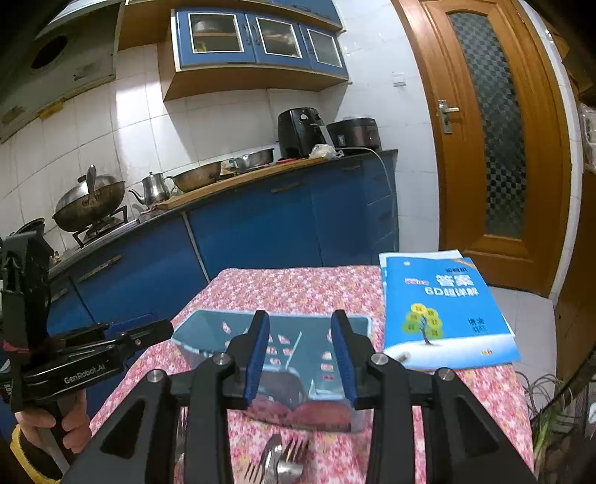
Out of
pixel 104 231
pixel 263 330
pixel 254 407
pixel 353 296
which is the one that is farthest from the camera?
pixel 104 231

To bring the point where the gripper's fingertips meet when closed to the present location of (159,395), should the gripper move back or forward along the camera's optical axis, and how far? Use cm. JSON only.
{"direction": "back", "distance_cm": 7.4}

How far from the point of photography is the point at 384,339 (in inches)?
10.52

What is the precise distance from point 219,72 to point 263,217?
71.7cm

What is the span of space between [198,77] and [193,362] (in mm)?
1067

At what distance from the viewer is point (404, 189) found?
4.280 ft

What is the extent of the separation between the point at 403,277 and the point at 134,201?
1080 millimetres

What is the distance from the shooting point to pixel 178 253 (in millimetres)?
576

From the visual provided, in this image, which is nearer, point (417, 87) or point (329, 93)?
point (417, 87)

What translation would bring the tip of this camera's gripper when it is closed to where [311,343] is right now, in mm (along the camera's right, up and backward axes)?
(11, -45, -83)

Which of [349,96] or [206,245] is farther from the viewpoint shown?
[349,96]

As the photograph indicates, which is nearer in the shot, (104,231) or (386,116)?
(104,231)

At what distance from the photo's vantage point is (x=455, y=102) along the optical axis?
72.9 centimetres

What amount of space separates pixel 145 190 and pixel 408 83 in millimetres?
1492

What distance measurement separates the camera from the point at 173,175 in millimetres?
924

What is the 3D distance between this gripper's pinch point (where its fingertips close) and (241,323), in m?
0.124

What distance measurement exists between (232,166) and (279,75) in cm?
58.1

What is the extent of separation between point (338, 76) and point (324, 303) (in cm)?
141.6

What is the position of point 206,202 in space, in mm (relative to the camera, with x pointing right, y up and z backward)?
(-261, 159, -596)

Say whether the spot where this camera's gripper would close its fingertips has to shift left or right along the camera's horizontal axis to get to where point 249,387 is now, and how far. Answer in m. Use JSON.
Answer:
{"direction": "left", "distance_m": 0.018}

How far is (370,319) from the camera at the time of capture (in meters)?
0.177

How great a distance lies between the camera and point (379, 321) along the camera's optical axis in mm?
316

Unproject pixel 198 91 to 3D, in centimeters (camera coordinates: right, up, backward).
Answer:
(-50.5, 84.4, -84.1)

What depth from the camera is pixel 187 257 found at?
595 millimetres

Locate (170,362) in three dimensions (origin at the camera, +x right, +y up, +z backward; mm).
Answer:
(-210, -169, -305)

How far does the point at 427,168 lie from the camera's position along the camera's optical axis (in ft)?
3.708

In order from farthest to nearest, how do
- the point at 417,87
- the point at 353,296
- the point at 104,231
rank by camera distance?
the point at 417,87, the point at 104,231, the point at 353,296
